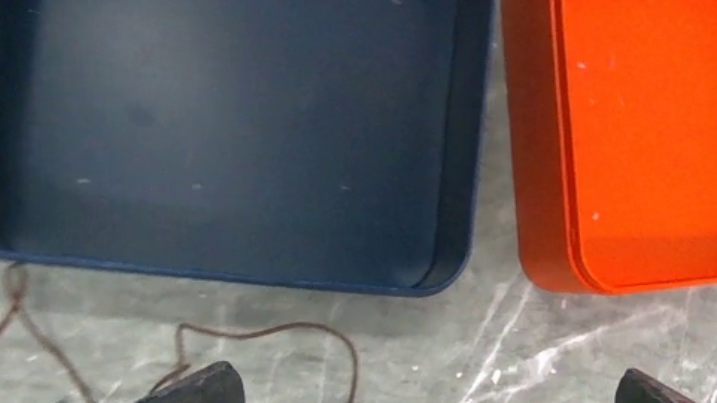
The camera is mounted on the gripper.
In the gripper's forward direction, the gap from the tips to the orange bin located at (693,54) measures 25.1 centimetres.
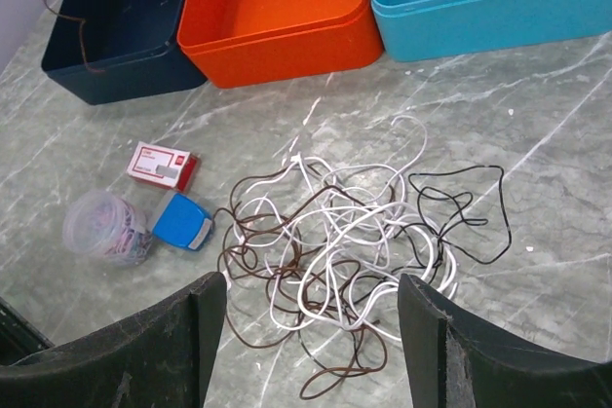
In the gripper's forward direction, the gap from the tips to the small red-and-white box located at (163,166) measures 22.6 centimetres.
